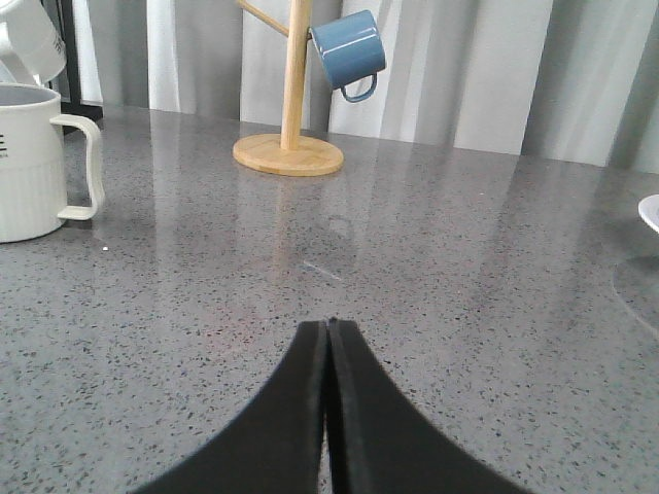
Q: How far is point (113, 383) from me, looking through this camera in centimetres?
A: 25.0 centimeters.
Q: For this photo, is point (447, 66) or point (470, 250) closer to the camera?
A: Point (470, 250).
Q: Give me the range from the camera to point (520, 187). (Unit: centimetres)
A: 59.2 centimeters.
Q: Estimate depth: point (466, 72). (Unit: centimetres)
A: 69.0 centimeters.
